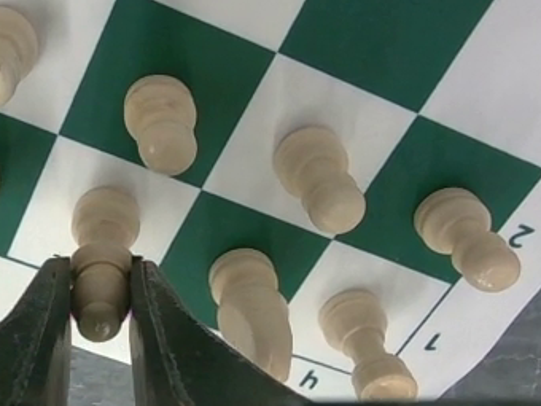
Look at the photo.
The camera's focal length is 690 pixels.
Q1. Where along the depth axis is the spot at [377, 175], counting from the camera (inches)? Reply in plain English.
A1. In this image, the depth of the spot at [377, 175] is roughly 6.9 inches.

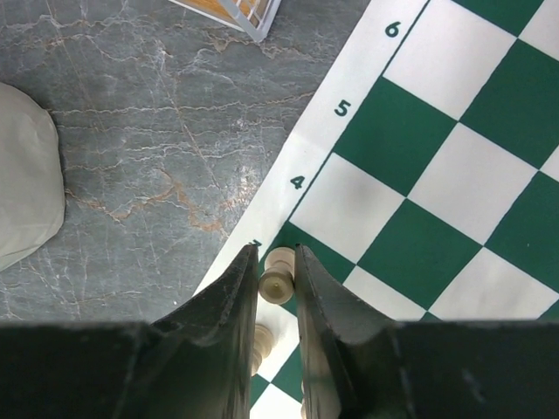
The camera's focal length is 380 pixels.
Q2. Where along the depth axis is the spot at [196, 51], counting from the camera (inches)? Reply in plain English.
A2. In this image, the depth of the spot at [196, 51] is roughly 6.7 inches.

